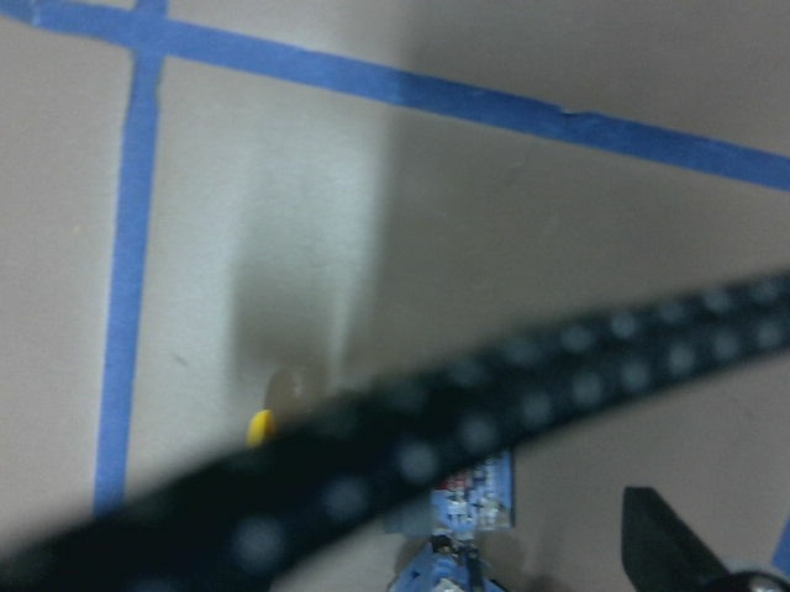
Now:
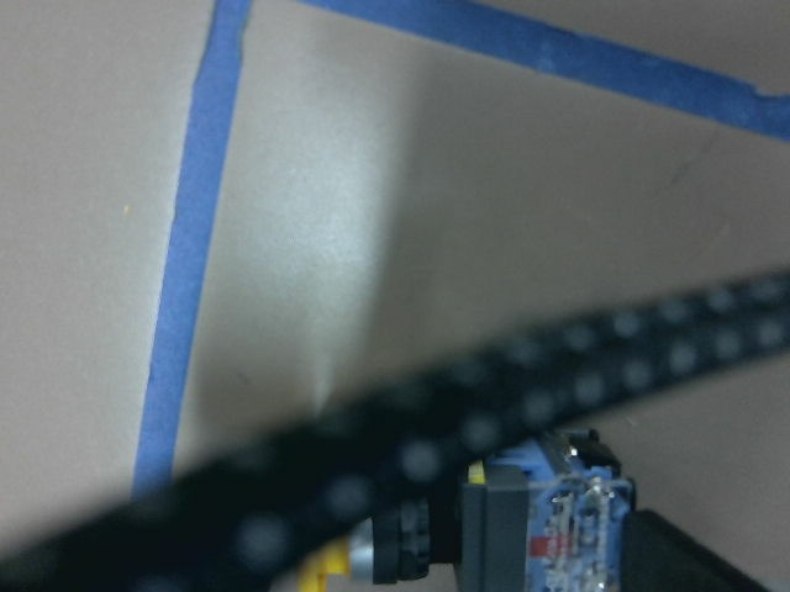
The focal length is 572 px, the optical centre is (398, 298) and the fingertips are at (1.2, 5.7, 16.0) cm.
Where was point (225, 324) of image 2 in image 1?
[164, 317]
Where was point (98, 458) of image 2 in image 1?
[66, 435]
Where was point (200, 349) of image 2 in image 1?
[144, 338]
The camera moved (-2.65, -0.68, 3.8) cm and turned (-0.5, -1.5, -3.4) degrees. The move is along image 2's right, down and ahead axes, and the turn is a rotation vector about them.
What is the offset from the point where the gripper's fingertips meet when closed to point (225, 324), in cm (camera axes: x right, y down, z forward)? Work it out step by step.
Same point in image 1: (164, 317)
Lens distortion: small
Without the rotation = (164, 317) rotated by (0.5, 1.5, 3.4) degrees = (181, 299)
Disparity in x = 181 - 225 = -44 px
Pixels from centre = 181 - 398 = -217 px
Depth = (focal length * move right - pixels from centre * move ahead) / disparity = (572 * (-2.65) - (-217) * 3.8) / (-44) = (-1515.8 - (-824.6)) / (-44) = -691.2 / (-44) = 15.7 cm
Right of the camera = (x - centre x) * depth / focal length = (225 - 398) * 15.7 / 572 = -4.7 cm
Down from the camera = (y - centre y) * depth / focal length = (324 - 298) * 15.7 / 572 = 0.7 cm
Offset = (right, down, depth) - fingertips = (-4.7, 0.7, 15.7) - (1.2, 5.7, 16.0) = (-5.9, -5.0, -0.3) cm
Is that point where the fingertips would close? no
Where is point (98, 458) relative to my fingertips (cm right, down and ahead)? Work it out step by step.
Same point in image 1: (66, 435)
Lens distortion: small
Without the rotation = (66, 435) rotated by (0.5, 1.5, 3.4) degrees = (79, 409)
Disparity in y = 409 - 458 = -49 px
Pixels from centre = 409 - 298 = 111 px
Depth = (focal length * move down - pixels from centre * move ahead) / disparity = (572 * (-0.68) - 111 * 3.8) / (-49) = (-388.96 - 421.8) / (-49) = -810.76 / (-49) = 16.5 cm
Right of the camera = (x - centre x) * depth / focal length = (98 - 398) * 16.5 / 572 = -8.7 cm
Down from the camera = (y - centre y) * depth / focal length = (458 - 298) * 16.5 / 572 = 4.6 cm
Offset = (right, down, depth) - fingertips = (-8.7, 4.6, 16.5) - (1.2, 5.7, 16.0) = (-9.9, -1.1, 0.5) cm
Is that point where the fingertips would close? no
